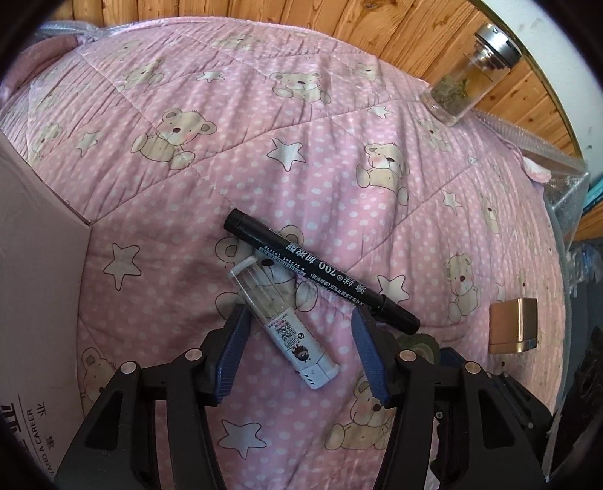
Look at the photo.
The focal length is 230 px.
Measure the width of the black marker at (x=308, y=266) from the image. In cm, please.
~1.3 centimetres

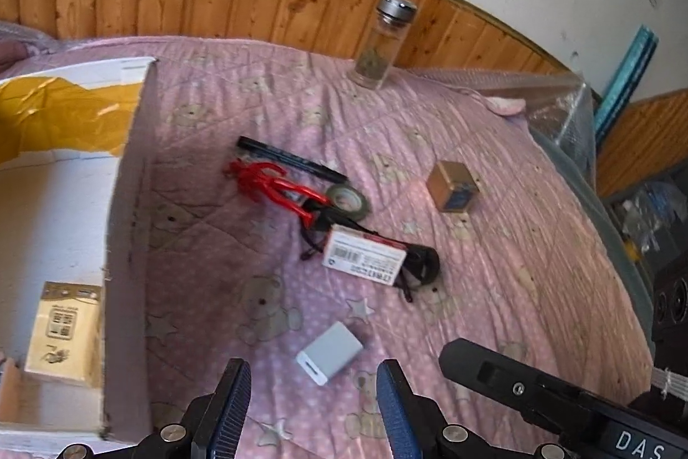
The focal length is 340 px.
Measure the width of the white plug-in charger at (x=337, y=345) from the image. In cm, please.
~3.0 centimetres

